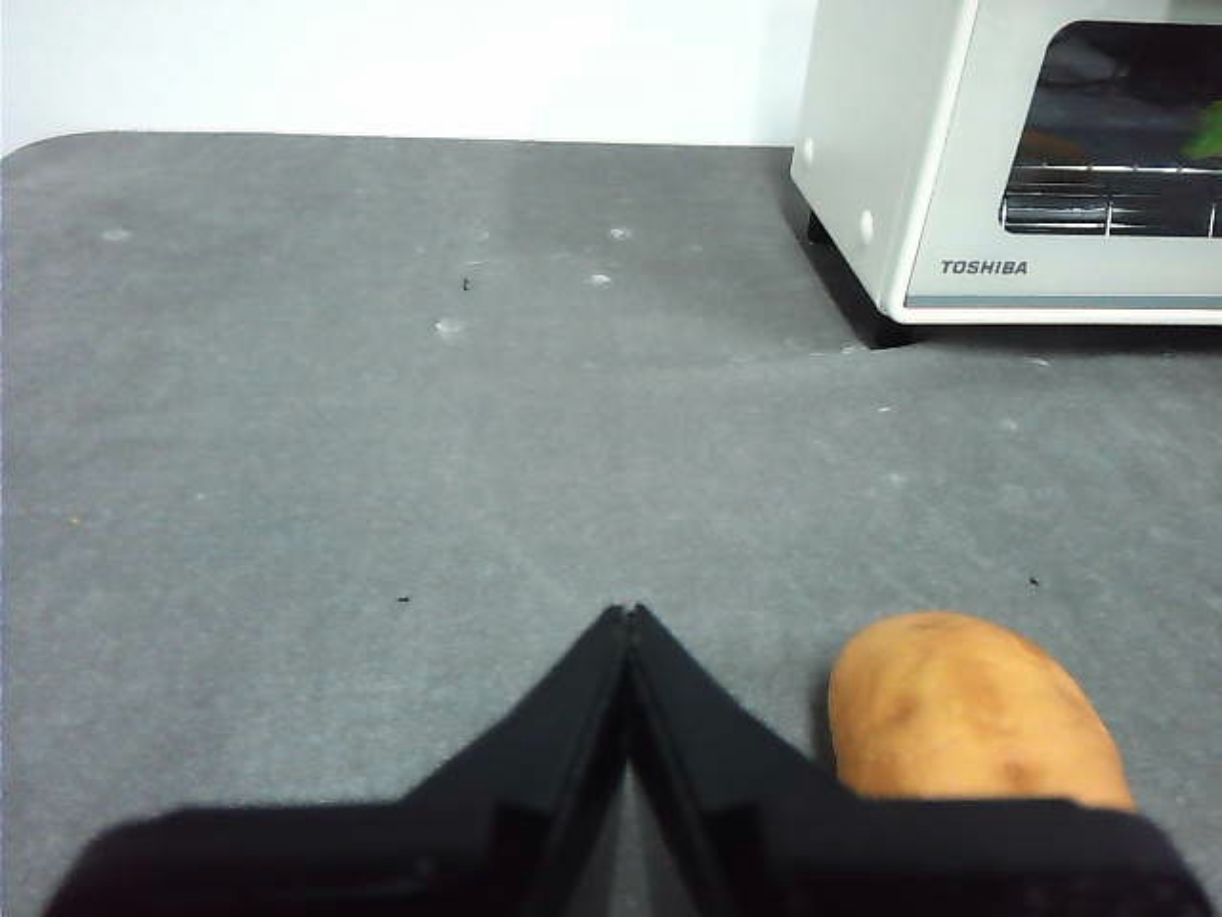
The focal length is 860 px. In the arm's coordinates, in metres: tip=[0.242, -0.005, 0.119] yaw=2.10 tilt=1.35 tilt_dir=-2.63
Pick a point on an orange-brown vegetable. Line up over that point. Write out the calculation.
Orange-brown vegetable: at (969, 711)
Where the gripper would land: below the picture
Gap right in the picture ≈ 0.076 m
Gap up in the picture ≈ 0.040 m
Picture right, in the arm's axes = (cos(yaw), sin(yaw)) = (cos(2.10), sin(2.10)) = (-0.505, 0.863)
Picture up, in the arm's axes = (-sin(yaw), cos(yaw)) = (-0.863, -0.505)
Move = gap right * picture right + gap up * picture up = 0.076 * (-0.505, 0.863) + 0.040 * (-0.863, -0.505) = (-0.073, 0.045) m
Target = tip + move = (0.242, -0.005) + (-0.073, 0.045) = (0.169, 0.040) m
Distance to move = sqrt((-0.073)^2 + 0.045^2) = 0.086 m
Lined up before the move (within 0.02 m)? 0.086 >= 0.02, so no
